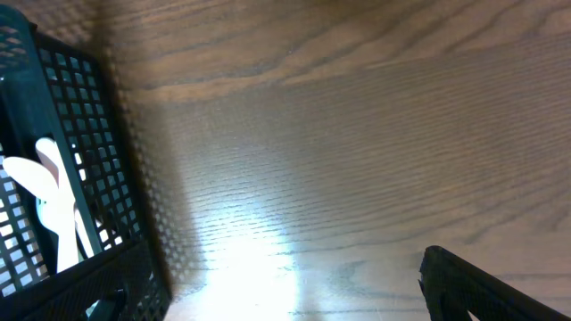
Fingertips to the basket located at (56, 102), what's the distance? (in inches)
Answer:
Around 7.5 in to the basket located at (56, 102).
